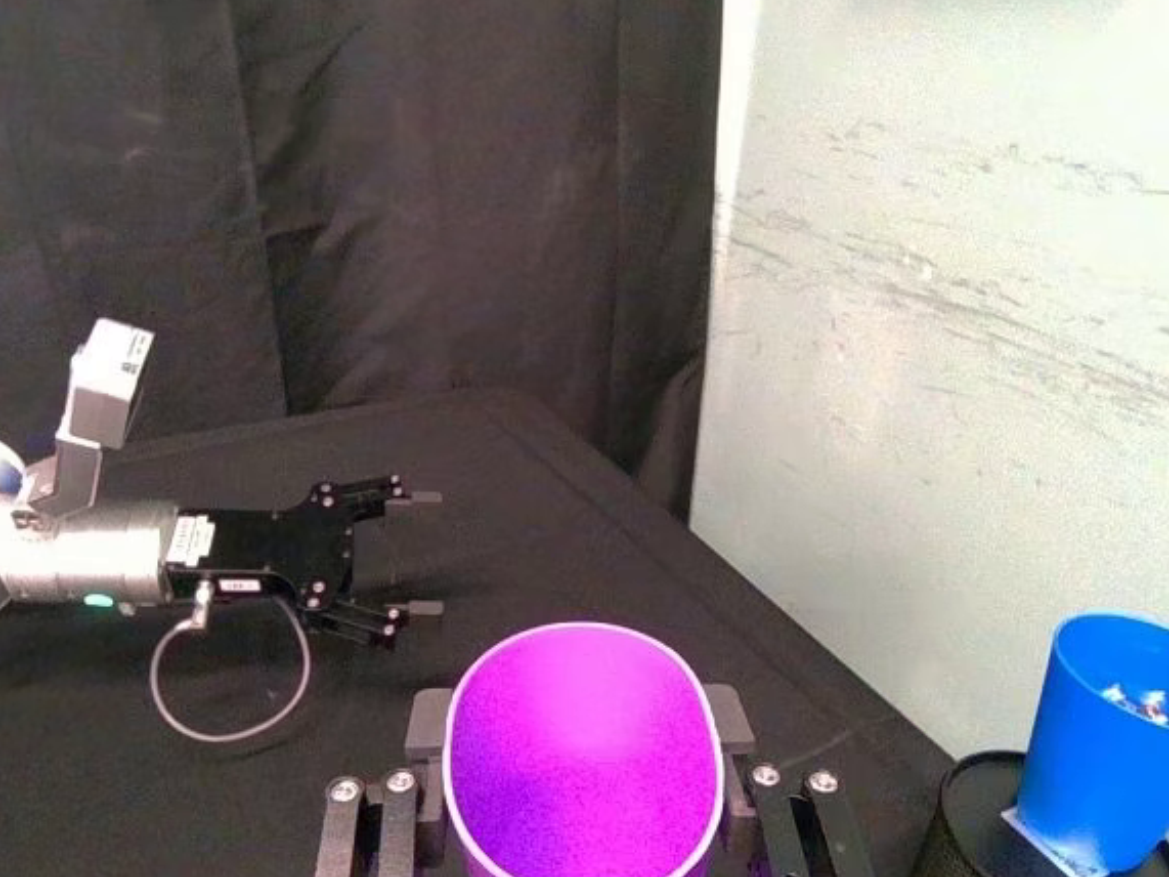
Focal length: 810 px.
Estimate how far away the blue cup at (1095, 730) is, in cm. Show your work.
Real size ≈ 9.2 cm
Edges: (1095, 615), (1095, 863)
Size in the image = 863 − 615 = 248 px
Distance from the camera = focal length × real size ÷ size in the image = 810 × 9.2 ÷ 248 = 30.0 cm
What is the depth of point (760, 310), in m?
0.971
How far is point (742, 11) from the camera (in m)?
0.878
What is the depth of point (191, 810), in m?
0.430
